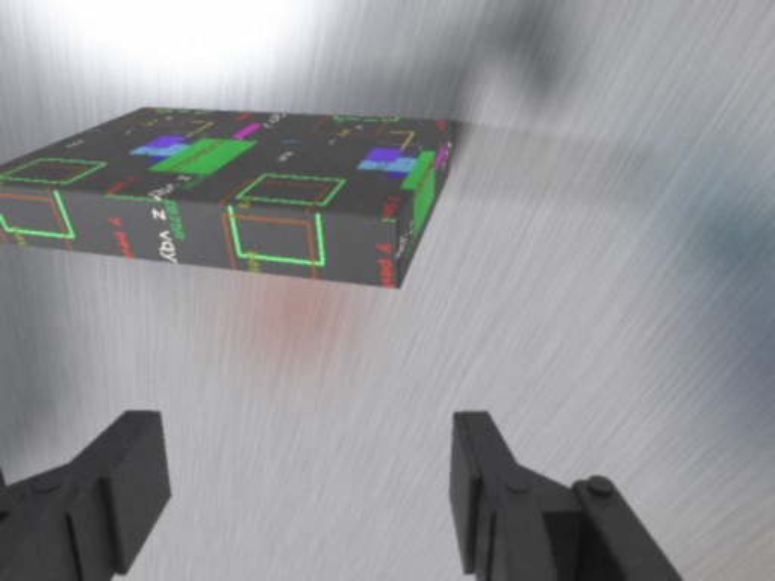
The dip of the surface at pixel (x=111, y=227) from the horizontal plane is 0°.
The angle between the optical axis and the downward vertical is 36°.
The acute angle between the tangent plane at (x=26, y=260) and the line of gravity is 90°.
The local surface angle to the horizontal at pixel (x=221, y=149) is 90°.
